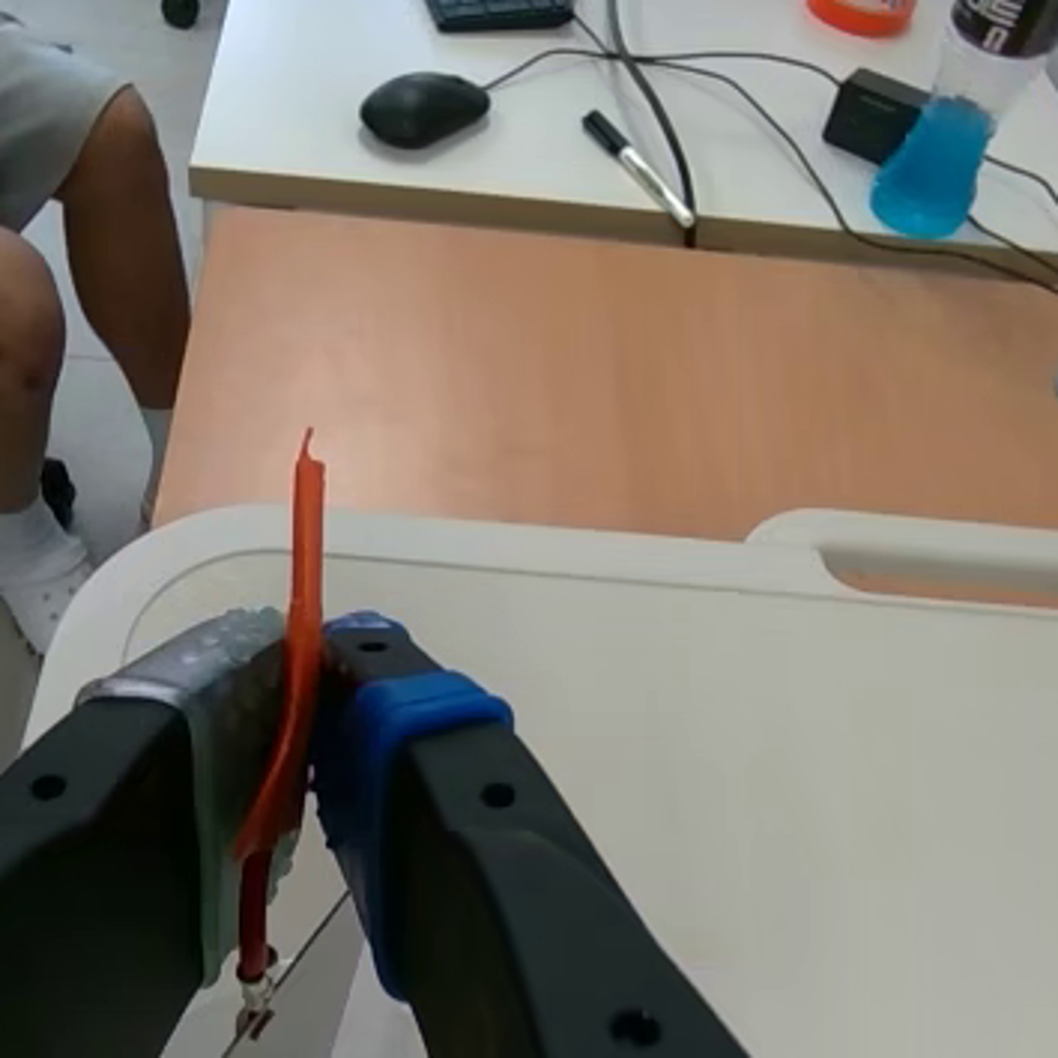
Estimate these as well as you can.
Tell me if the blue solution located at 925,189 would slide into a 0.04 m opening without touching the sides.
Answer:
no
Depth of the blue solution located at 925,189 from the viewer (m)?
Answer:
I'd estimate 0.80 m.
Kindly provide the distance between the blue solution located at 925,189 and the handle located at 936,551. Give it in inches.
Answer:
21 in
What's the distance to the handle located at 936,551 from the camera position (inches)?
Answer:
Roughly 14 in.
